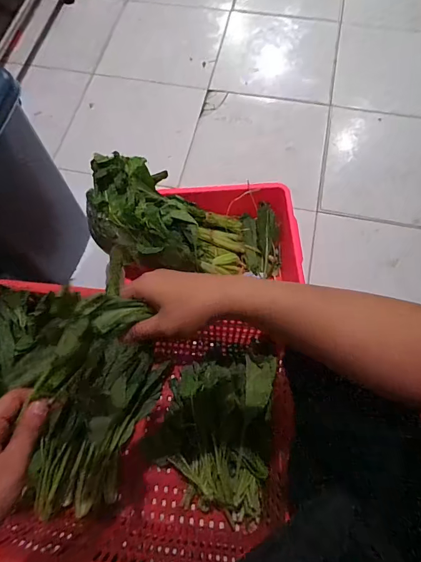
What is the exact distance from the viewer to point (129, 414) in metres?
0.740

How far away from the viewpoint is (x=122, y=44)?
4.173 feet

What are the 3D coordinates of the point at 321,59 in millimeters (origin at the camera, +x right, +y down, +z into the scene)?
(383, -761, 1199)

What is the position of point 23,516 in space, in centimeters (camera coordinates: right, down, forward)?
(-33.8, 42.3, 62.9)

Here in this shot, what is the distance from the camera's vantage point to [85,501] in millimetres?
695

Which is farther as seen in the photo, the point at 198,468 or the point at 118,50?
the point at 118,50

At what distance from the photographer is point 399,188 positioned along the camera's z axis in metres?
1.013

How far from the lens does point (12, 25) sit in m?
1.203

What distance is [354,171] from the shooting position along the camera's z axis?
1.055 m

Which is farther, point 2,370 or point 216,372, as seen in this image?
point 216,372

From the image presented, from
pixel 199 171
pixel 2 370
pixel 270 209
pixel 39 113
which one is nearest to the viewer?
pixel 2 370

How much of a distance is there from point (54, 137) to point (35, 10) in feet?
1.574

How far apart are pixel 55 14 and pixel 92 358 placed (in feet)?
4.432

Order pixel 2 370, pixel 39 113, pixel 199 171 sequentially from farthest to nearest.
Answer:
pixel 39 113, pixel 199 171, pixel 2 370

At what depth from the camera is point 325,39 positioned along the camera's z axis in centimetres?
124.2

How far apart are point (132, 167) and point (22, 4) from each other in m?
1.058

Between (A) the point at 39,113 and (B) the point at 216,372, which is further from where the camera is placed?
(A) the point at 39,113

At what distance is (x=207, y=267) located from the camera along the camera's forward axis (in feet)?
2.564

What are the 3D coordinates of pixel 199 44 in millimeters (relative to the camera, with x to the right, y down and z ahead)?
(-39, -841, 1241)

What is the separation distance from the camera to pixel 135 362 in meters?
0.747

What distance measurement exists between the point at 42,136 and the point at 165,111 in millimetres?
455

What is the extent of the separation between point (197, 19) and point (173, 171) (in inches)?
27.68

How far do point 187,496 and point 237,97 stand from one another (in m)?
1.130
